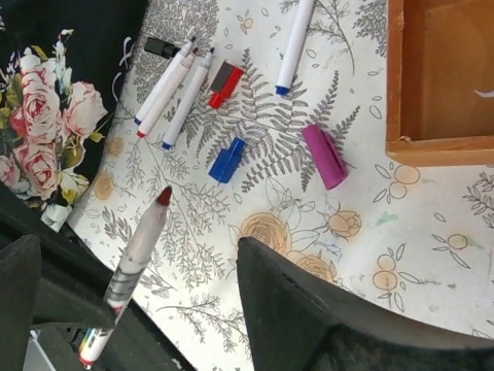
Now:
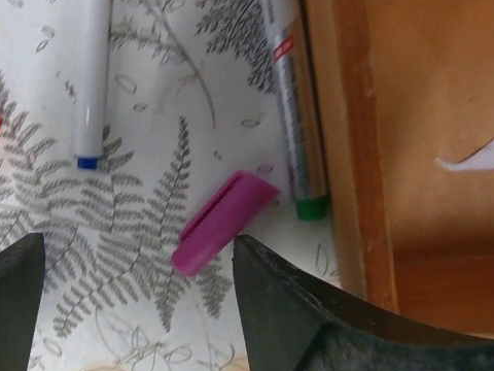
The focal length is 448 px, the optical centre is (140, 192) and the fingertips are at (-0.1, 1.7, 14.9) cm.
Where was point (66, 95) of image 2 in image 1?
[279, 59]
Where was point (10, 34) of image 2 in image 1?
[258, 29]
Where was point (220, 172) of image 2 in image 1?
[351, 100]
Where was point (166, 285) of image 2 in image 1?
[309, 164]
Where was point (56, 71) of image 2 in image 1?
[276, 47]
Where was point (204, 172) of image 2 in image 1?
[342, 100]
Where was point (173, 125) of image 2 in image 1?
[331, 74]
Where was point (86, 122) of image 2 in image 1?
[285, 71]
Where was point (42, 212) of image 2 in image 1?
[252, 120]
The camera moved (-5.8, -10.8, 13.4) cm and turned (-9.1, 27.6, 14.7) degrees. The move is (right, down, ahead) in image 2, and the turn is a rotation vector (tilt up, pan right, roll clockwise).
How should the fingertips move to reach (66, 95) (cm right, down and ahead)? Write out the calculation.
In image 1: (279, 59)
Lens distortion: small
Corrected for the turn = (279, 59) rotated by (9.1, -27.6, -14.7) degrees = (12, -26)
Shift in y = -26 - 95 = -121 px
Pixels from centre = -26 - 192 = -218 px
Depth = (focal length × move down - pixels from centre × move ahead) / shift = (448 × (-10.8) - (-218) × 13.4) / (-121) = (-4838.4 - (-2921.2)) / (-121) = -1917.2 / (-121) = 15.8 cm
Right of the camera = (x - centre x) × depth / focal length = (66 - 140) × 15.8 / 448 = -2.6 cm
Down from the camera = (y - centre y) × depth / focal length = (95 - 192) × 15.8 / 448 = -3.4 cm
From the fingertips = (right, down, depth) - fingertips = (-2.6, -3.4, 15.8) - (-0.1, 1.7, 14.9) = (-2.5, -5.1, 0.9) cm
Between the fingers? no
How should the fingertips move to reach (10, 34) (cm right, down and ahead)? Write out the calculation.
In image 1: (258, 29)
Lens distortion: small
Corrected for the turn = (258, 29) rotated by (9.1, -27.6, -14.7) degrees = (-20, -59)
Shift in y = -59 - 34 = -93 px
Pixels from centre = -59 - 192 = -251 px
Depth = (focal length × move down - pixels from centre × move ahead) / shift = (448 × (-10.8) - (-251) × 13.4) / (-93) = (-4838.4 - (-3363.4)) / (-93) = -1475 / (-93) = 15.9 cm
Right of the camera = (x - centre x) × depth / focal length = (10 - 140) × 15.9 / 448 = -4.6 cm
Down from the camera = (y - centre y) × depth / focal length = (34 - 192) × 15.9 / 448 = -5.6 cm
From the fingertips = (right, down, depth) - fingertips = (-4.6, -5.6, 15.9) - (-0.1, 1.7, 14.9) = (-4.5, -7.3, 1.0) cm
Between the fingers? no
